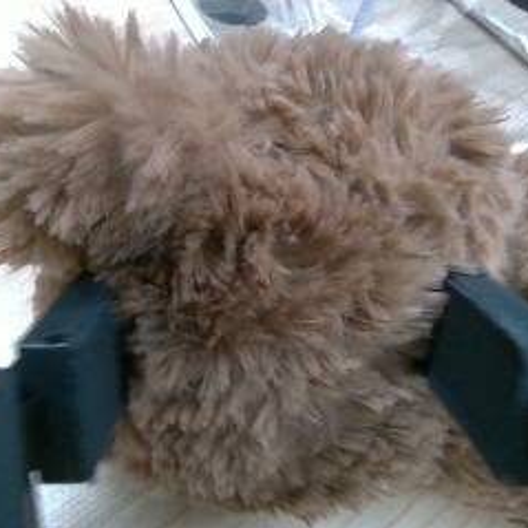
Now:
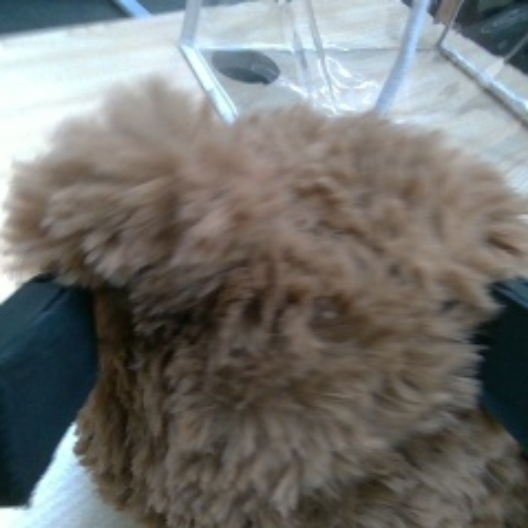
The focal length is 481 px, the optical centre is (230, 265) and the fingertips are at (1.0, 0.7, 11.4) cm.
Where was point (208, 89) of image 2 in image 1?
[195, 32]
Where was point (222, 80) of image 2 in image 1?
[208, 23]
